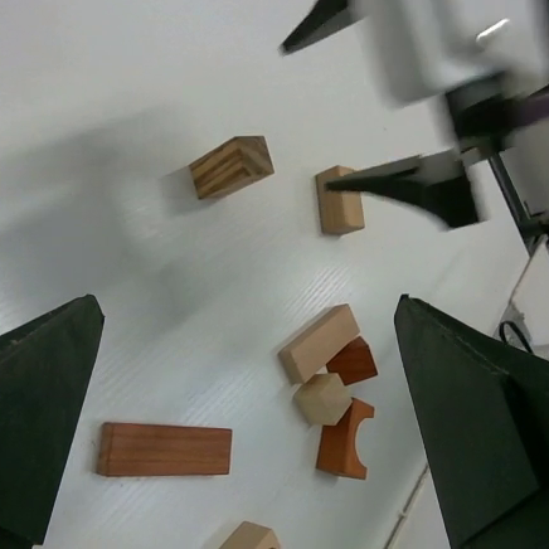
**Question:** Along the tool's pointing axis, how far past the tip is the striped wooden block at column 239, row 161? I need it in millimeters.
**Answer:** 186

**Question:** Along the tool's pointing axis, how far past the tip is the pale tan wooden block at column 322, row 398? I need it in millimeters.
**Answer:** 77

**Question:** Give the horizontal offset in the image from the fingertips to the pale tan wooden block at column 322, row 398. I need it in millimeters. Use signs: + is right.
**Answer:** 51

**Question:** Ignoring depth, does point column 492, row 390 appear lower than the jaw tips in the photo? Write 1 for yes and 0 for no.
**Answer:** 1

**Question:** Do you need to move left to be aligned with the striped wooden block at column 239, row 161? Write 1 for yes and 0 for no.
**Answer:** 1

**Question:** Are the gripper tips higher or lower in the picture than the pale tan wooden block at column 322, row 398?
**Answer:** higher

